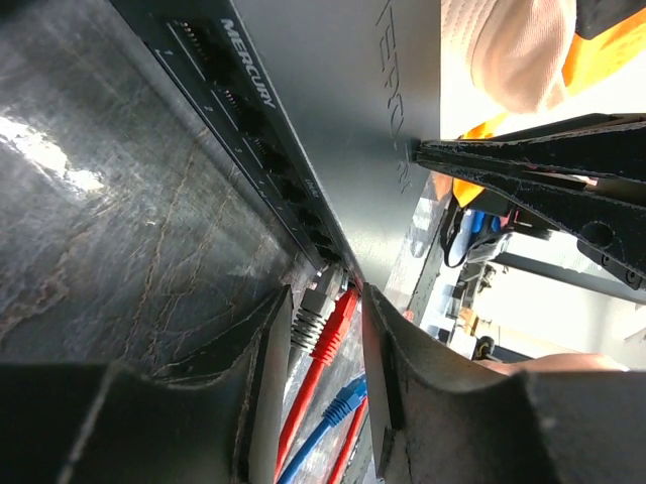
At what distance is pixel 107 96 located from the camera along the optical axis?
0.069m

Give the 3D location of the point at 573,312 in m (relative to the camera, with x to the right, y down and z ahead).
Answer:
(2.572, 0.717, 4.113)

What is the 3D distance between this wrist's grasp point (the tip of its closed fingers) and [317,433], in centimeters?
11.1

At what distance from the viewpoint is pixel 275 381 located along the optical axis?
4.10 inches

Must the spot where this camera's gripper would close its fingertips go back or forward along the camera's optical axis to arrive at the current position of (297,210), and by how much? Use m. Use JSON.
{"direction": "back", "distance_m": 0.030}

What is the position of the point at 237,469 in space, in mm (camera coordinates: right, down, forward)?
(-17, 41, 72)

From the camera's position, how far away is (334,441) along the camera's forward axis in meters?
0.303

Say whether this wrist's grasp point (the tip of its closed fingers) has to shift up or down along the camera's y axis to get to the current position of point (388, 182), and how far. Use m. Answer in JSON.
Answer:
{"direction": "up", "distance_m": 0.042}

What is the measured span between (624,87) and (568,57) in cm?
14.1

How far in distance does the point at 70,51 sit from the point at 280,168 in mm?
48

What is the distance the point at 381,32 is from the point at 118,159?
0.246 ft

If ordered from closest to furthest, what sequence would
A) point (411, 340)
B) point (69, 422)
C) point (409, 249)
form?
point (69, 422) < point (411, 340) < point (409, 249)

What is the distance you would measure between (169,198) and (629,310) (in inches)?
193.79

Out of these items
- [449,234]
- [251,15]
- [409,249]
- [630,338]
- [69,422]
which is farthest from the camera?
[630,338]

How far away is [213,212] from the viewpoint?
0.340ft

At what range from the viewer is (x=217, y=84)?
74 mm

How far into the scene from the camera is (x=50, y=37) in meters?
0.059

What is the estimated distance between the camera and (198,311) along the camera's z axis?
0.109 m

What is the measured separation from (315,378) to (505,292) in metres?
4.786

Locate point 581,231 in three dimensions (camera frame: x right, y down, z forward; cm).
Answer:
(8.3, -0.4, 12.9)

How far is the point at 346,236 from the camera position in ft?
0.410

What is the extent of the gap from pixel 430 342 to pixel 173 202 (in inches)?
2.66

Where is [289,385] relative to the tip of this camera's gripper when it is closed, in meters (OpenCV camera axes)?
(-0.016, 0.045, 0.028)

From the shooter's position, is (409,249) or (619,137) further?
(409,249)

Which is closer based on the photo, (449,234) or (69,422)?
(69,422)

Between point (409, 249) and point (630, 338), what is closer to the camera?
point (409, 249)

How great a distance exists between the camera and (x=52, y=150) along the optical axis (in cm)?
6.4
